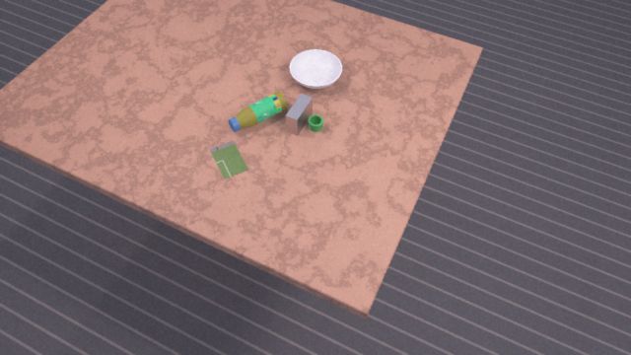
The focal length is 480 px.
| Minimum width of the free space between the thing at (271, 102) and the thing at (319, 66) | 5.6 cm |
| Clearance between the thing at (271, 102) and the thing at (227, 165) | 1.9 cm |
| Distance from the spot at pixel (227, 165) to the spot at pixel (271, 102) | 17.0 cm |
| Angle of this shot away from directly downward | 34 deg |
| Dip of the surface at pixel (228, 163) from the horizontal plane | 0 deg |
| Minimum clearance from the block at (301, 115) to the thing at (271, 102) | 2.3 cm |
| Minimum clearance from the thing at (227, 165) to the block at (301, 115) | 11.3 cm |
